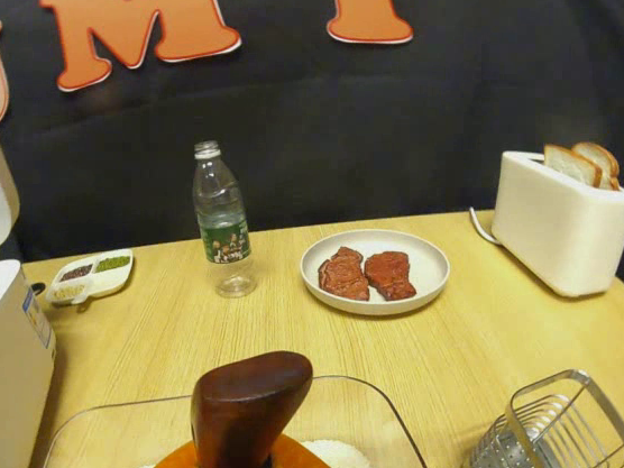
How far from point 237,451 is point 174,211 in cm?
65.6

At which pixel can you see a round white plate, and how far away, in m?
(409,297), 0.424 m

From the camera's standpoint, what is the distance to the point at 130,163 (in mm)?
612

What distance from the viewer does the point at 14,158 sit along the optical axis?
54.2cm

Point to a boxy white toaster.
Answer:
(562,222)

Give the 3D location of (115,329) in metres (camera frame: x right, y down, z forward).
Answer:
(-0.268, 0.147, 0.425)

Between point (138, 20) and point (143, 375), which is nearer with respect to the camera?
point (143, 375)

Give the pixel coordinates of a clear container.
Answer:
[409, 459]

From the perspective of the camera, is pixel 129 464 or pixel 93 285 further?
pixel 93 285

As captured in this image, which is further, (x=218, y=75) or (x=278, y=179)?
(x=278, y=179)

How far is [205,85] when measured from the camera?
573 mm

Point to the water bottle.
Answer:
(222, 218)

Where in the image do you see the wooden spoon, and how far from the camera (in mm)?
(247, 412), 74 mm

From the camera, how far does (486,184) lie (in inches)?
27.88

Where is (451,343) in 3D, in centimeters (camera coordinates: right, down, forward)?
(15.8, 12.8, 35.7)

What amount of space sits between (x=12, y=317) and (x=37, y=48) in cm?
58.8

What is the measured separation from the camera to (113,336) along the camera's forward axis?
1.349 ft

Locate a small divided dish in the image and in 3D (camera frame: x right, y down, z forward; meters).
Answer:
[90, 277], at (-0.390, 0.081, 0.547)

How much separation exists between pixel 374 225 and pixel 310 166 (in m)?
0.17

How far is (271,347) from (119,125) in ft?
1.72

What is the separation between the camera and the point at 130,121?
1.888 ft

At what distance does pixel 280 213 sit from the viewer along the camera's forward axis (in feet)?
2.30

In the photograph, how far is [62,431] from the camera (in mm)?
252
